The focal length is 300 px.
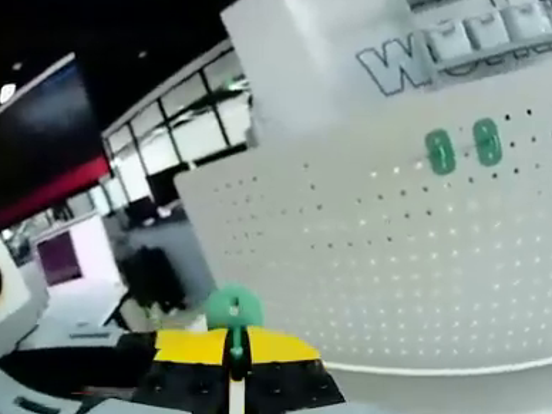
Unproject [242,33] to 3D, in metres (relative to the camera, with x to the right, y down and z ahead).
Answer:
(-0.287, -1.703, 2.606)

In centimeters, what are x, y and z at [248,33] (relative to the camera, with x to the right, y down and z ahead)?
(-22.8, -168.1, 257.8)

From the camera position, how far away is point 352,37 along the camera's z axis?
2.369 m

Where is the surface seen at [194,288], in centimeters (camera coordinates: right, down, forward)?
(-70.1, 72.0, 251.5)

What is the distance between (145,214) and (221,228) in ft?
8.714

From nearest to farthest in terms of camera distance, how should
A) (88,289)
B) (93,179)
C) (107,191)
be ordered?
(93,179)
(88,289)
(107,191)

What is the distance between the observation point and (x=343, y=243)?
360 millimetres

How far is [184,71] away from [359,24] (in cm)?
267.8

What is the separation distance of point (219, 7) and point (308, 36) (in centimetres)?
108.0

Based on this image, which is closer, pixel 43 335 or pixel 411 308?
pixel 43 335

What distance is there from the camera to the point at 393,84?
237.3 centimetres

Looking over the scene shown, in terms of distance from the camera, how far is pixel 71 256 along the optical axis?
2.492 feet

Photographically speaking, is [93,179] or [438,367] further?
[93,179]

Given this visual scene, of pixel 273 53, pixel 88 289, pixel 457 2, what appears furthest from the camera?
pixel 273 53

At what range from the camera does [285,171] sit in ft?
1.199

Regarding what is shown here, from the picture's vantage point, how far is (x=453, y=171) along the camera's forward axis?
0.263 metres

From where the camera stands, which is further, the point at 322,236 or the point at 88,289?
the point at 88,289

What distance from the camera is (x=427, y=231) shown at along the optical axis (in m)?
0.298

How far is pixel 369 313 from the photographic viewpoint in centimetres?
37.7

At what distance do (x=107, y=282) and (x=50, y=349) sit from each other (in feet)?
2.467

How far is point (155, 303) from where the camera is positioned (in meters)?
2.599

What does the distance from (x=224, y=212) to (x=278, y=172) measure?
12.2 centimetres

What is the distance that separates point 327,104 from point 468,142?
2431 mm
